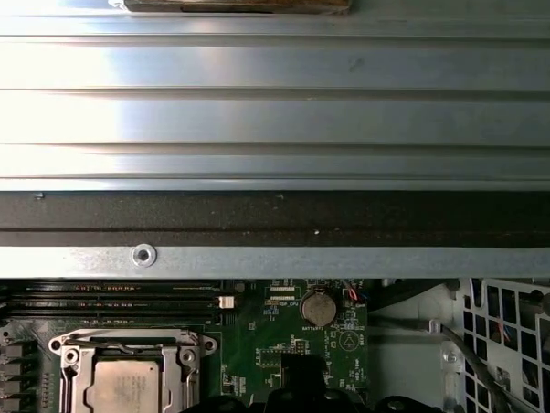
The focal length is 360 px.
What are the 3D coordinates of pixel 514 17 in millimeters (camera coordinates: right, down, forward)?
(176, -138, 266)

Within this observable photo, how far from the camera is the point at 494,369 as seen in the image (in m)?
0.192

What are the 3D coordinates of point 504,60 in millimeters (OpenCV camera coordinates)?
(167, -106, 262)

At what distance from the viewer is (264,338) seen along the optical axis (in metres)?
0.218

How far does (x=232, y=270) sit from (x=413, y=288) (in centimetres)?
18.4

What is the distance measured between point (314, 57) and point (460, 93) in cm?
10.8

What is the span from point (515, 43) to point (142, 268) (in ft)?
1.007

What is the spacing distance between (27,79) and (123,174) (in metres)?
0.099

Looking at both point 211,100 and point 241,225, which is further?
point 211,100

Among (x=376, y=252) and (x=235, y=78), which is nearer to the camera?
(x=376, y=252)

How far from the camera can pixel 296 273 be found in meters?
0.076

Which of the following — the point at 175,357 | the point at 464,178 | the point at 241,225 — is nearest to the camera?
the point at 241,225

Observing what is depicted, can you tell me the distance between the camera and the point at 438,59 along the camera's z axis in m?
0.261

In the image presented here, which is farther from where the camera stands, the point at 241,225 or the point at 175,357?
the point at 175,357

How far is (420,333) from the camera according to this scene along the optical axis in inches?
9.20

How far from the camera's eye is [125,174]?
0.260 meters

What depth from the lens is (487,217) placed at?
0.251 ft

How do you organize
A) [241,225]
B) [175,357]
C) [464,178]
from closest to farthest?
[241,225] → [175,357] → [464,178]

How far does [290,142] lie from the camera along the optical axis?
0.259 m

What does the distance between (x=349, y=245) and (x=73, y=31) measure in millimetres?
282

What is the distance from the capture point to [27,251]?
2.97 inches

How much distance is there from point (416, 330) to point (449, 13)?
22.7 cm

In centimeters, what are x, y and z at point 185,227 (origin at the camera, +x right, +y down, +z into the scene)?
(-1.9, 0.4, 7.6)
